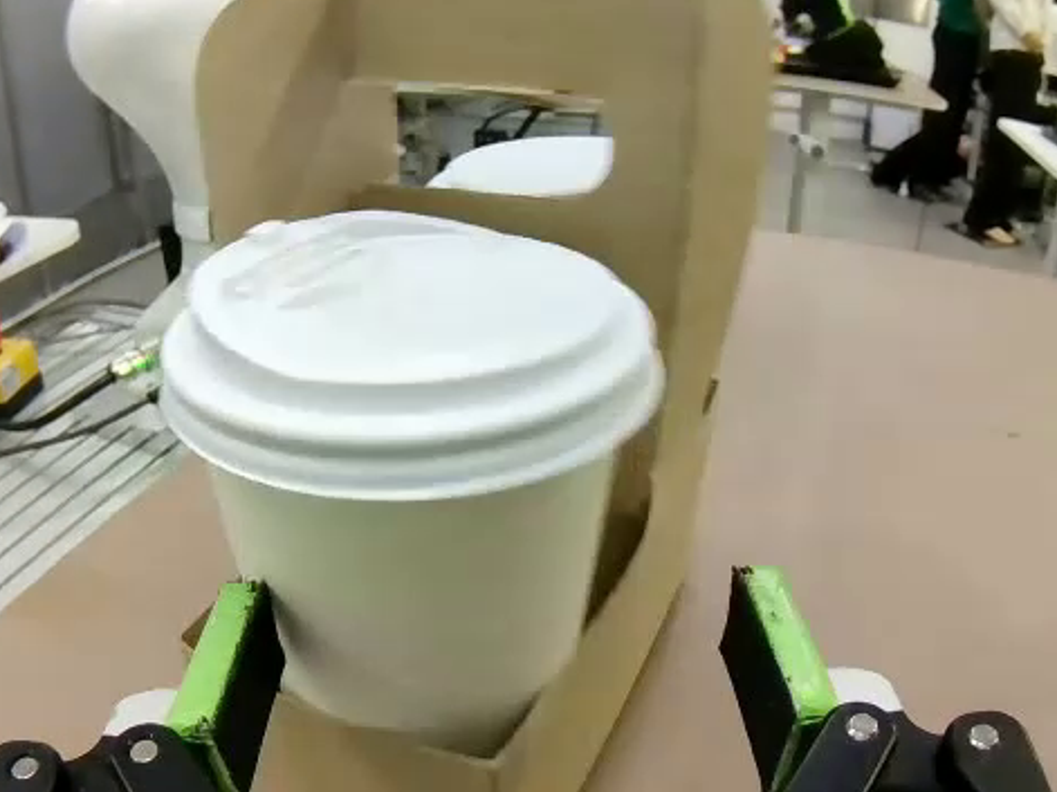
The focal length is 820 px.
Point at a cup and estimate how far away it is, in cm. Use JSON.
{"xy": [407, 391], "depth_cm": 11.5}
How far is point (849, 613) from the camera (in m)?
0.296
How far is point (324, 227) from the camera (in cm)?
16.1
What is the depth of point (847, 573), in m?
0.318
